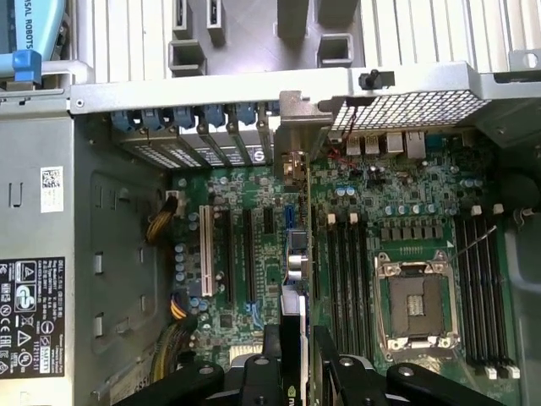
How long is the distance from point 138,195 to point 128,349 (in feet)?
0.386

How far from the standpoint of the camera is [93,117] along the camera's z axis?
207mm

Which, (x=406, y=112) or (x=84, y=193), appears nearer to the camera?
(x=84, y=193)

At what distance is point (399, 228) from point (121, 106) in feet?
0.857

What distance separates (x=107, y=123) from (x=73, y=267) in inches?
3.89

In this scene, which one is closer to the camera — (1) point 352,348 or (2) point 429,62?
(1) point 352,348

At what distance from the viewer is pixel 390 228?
32.2cm

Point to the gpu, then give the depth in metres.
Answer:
[292, 313], 0.122 metres

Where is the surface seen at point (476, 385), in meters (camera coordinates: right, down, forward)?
(0.192, 0.165, 0.305)

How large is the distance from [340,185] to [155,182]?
0.177m

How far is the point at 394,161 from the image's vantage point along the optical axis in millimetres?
328

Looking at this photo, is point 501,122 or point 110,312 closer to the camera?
point 110,312

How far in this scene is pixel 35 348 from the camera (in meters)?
0.178

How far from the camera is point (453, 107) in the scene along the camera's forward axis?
9.81 inches

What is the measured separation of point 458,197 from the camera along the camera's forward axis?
32.4 centimetres

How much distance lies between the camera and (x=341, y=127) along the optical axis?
11.34 inches

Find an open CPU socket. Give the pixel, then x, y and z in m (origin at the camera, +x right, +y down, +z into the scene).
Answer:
(418, 304), at (0.142, 0.093, 0.315)

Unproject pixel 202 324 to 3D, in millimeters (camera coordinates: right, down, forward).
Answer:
(-65, 114, 321)

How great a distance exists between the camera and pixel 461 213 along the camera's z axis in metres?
0.322
